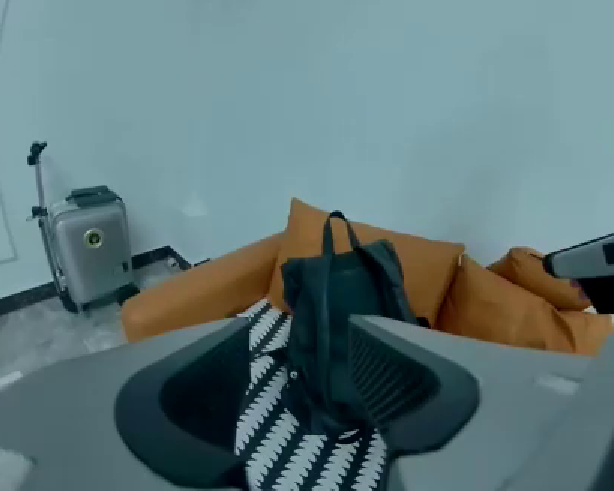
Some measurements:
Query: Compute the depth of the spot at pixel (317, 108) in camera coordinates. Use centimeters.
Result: 75.2
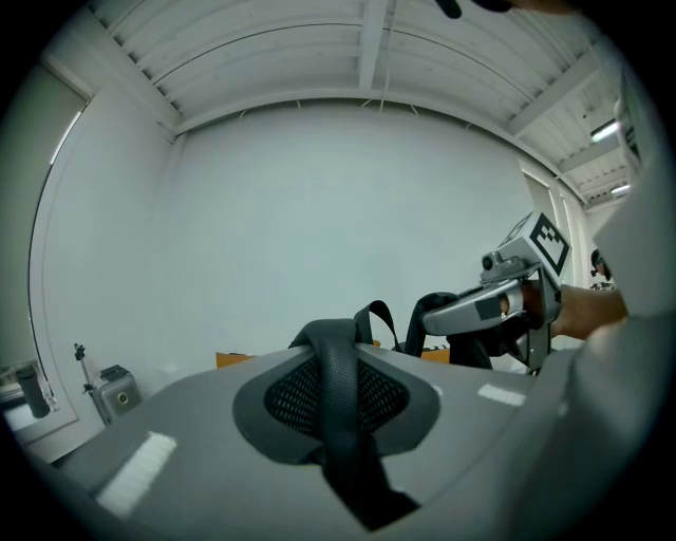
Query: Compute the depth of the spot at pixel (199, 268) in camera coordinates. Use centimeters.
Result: 99.0
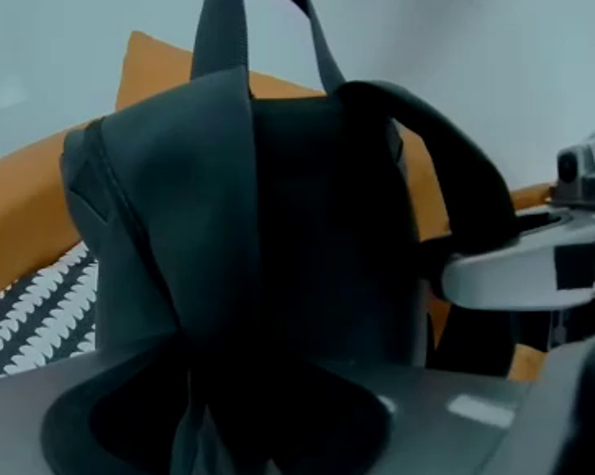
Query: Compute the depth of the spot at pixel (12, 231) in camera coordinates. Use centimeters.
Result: 18.9
